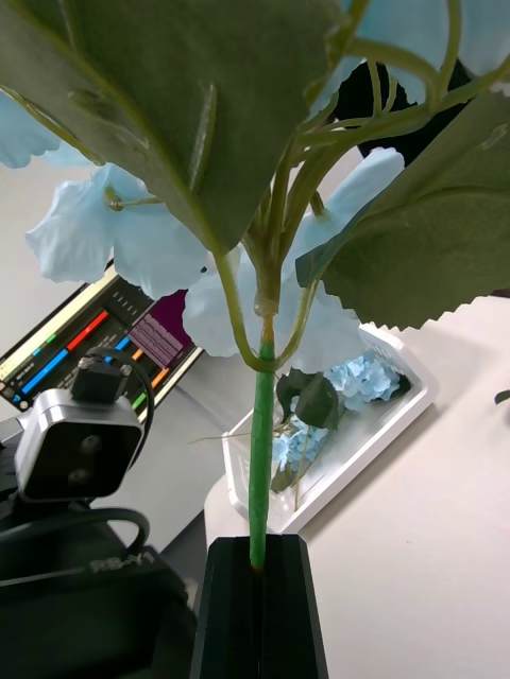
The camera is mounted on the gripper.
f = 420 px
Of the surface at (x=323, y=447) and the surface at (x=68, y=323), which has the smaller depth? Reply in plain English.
Should be the surface at (x=323, y=447).
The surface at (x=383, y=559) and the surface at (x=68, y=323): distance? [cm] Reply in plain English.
Somewhere around 170.5cm.
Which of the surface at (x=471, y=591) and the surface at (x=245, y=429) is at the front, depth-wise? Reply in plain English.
I'd say the surface at (x=471, y=591).
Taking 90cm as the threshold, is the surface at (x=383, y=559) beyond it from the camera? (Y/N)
N.
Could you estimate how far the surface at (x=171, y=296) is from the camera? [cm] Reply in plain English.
Depth: 211.7cm.
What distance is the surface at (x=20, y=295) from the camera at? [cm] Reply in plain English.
Depth: 190.8cm.
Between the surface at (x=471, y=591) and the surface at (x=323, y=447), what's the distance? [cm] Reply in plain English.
About 37.4cm, straight-line.
